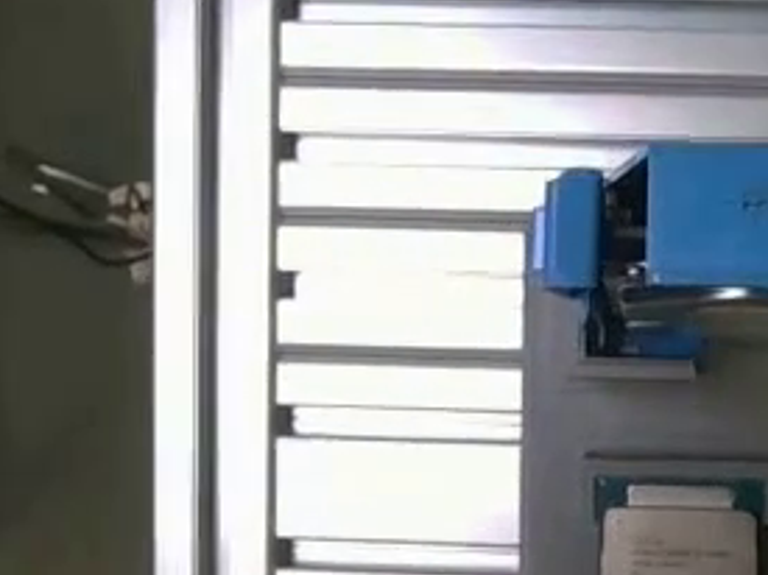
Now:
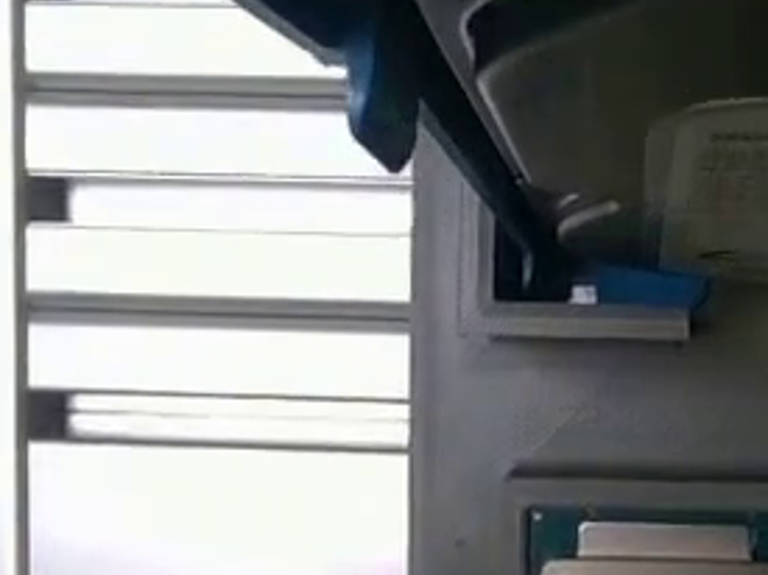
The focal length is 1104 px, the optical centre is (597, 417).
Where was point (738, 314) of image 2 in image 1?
[725, 358]
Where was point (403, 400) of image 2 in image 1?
[517, 411]
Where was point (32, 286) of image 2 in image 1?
[280, 340]
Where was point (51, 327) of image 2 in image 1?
[291, 365]
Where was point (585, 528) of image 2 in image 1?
[631, 489]
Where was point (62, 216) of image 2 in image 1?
[292, 294]
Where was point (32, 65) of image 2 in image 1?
[282, 202]
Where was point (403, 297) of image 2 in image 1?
[518, 345]
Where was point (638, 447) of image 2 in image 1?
[663, 441]
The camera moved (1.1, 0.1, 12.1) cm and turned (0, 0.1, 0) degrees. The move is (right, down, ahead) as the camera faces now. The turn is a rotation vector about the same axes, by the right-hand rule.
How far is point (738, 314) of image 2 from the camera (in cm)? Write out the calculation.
Same point in image 1: (725, 358)
Lens distortion: small
Corrected for the turn = (725, 358) rotated by (0, -0.1, 0) degrees = (723, 358)
Shift in y = 358 − 314 = 44 px
Pixels from centre = 358 − 417 = -59 px
Depth = (focal length × move down − pixels from centre × move ahead) ÷ shift = (1104 × 0.1 − (-59) × 12.1) ÷ 44 = (110.4 − (-713.9)) ÷ 44 = 824.3 ÷ 44 = 18.7 cm
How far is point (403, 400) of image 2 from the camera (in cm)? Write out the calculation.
Same point in image 1: (517, 411)
Lens distortion: small
Corrected for the turn = (517, 411) rotated by (0, -0.1, 0) degrees = (515, 411)
Shift in x = 515 − 403 = 112 px
Pixels from centre = 515 − 597 = -82 px
Depth = (focal length × move right − pixels from centre × move ahead) ÷ shift = (1104 × 1.1 − (-82) × 12.1) ÷ 112 = (1214.4 − (-992.2)) ÷ 112 = 2206.6 ÷ 112 = 19.7 cm
